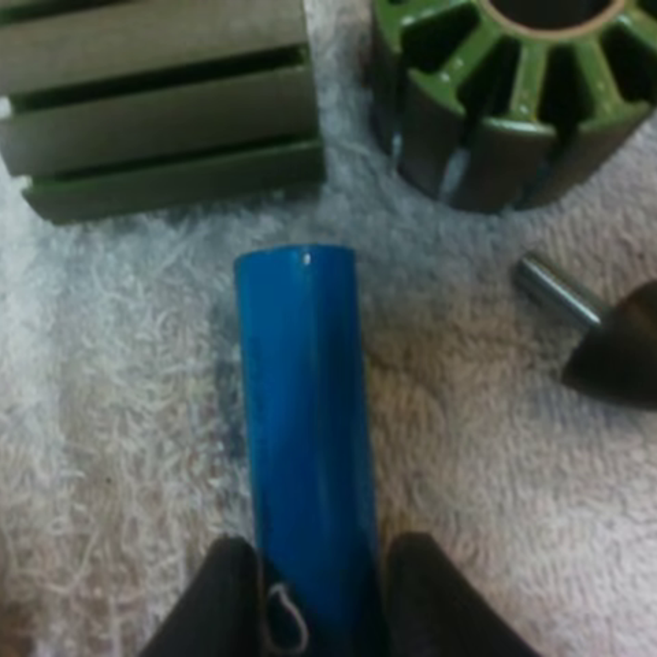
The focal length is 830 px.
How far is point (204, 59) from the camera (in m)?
0.100
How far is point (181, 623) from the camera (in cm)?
7.5
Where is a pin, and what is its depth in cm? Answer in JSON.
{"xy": [630, 344], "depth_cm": 11.4}
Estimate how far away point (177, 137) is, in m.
0.106
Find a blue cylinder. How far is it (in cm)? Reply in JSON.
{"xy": [300, 412], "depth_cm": 9.7}
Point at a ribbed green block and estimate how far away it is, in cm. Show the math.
Location: (152, 103)
Edges: (11, 112), (312, 75)
Size in pixels = √((312 - 11)² + (112 - 75)²) = 303 px
Actual size ≈ 3.8 cm
Distance from the camera = focal length · actual size / size in pixels = 830 · 3.8 / 303 = 10.4 cm
